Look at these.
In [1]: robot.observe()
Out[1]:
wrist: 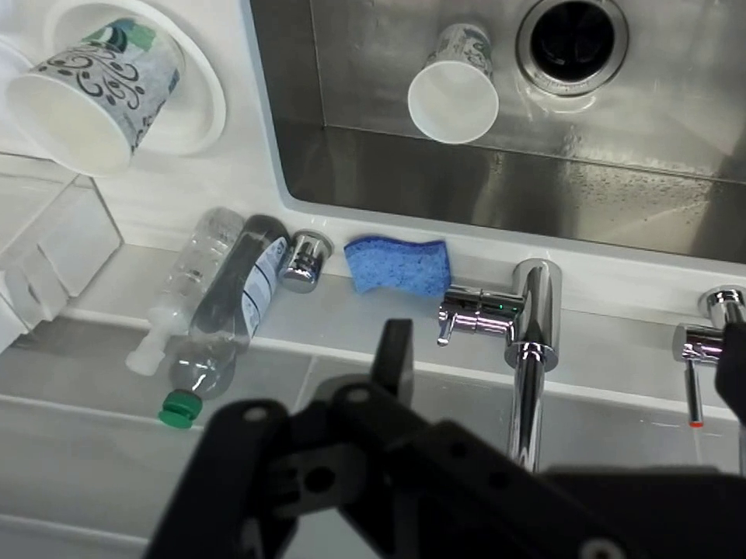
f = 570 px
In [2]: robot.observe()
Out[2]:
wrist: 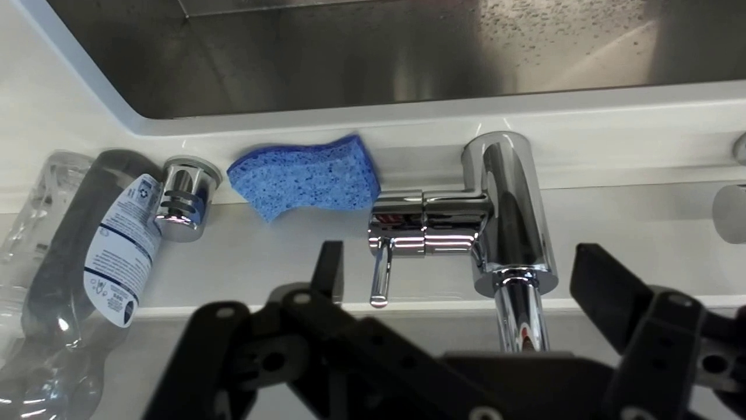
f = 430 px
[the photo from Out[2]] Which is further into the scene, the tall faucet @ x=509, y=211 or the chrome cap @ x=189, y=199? The chrome cap.
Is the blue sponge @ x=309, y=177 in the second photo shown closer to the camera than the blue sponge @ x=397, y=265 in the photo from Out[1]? Yep.
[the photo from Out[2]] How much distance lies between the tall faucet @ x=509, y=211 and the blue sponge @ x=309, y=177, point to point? Around 0.153 m.
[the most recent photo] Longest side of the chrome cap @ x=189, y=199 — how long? Around 0.069 m.
